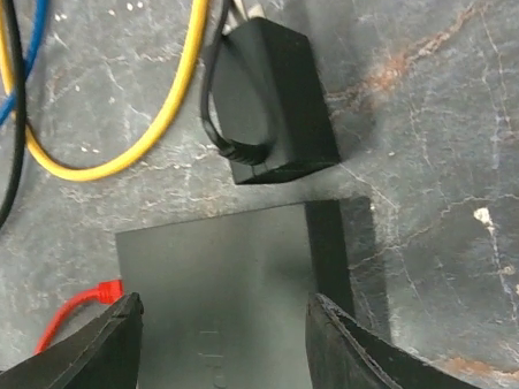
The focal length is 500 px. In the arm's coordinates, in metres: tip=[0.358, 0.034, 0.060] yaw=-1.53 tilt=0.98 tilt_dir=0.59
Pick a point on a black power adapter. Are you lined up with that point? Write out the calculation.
Black power adapter: at (268, 96)
Going straight down, the gripper lands at: (276, 289)
Gap right in the picture ~ 0.005 m
Gap up in the picture ~ 0.064 m
Picture right, in the arm's axes = (cos(yaw), sin(yaw)) = (cos(-1.53), sin(-1.53)) = (0.041, -0.999)
Picture up, in the arm's axes = (-sin(yaw), cos(yaw)) = (0.999, 0.041)
Move = gap right * picture right + gap up * picture up = 0.005 * (0.041, -0.999) + 0.064 * (0.999, 0.041) = (0.064, -0.002) m
Goal = tip + move = (0.358, 0.034) + (0.064, -0.002) = (0.422, 0.032) m
Length of the move = sqrt(0.064**2 + (-0.002)**2) = 0.064 m
Lined up (within 0.02 m)? 0.064 >= 0.02, so no
